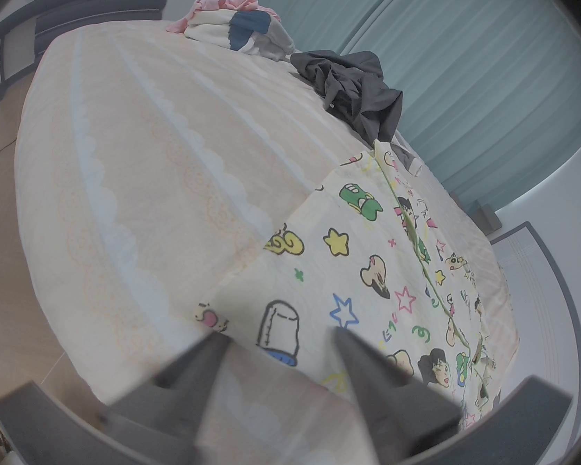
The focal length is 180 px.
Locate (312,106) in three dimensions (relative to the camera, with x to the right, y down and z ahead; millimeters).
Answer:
(43, -239, 301)

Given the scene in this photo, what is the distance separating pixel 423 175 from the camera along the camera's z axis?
25.33 inches

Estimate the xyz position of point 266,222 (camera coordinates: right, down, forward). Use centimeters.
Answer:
(-1.6, -0.7, 12.1)

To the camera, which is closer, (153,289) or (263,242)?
(153,289)

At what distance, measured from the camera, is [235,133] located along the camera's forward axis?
152mm

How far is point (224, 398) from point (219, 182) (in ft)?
0.419

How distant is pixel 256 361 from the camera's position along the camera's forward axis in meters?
0.077

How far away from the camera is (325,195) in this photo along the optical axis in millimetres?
158

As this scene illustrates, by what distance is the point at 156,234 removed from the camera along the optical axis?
0.081m

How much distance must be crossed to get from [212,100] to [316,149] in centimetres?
13.4

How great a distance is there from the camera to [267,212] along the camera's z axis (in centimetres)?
12.5

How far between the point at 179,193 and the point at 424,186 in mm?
673

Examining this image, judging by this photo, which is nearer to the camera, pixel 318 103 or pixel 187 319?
pixel 187 319

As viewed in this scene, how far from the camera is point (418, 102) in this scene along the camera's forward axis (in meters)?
0.952

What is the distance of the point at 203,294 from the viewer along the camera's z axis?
0.265ft

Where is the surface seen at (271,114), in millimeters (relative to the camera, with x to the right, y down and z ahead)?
(-23, -149, 205)

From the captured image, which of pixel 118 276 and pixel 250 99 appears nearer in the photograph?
pixel 118 276

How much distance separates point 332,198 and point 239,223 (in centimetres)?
9.1

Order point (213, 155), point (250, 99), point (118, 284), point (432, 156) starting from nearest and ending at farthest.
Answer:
point (118, 284) < point (213, 155) < point (250, 99) < point (432, 156)

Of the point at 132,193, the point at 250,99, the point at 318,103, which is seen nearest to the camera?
the point at 132,193

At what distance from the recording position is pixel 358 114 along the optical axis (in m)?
0.304

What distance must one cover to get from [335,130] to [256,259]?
0.926ft

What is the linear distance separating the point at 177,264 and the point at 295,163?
0.141m
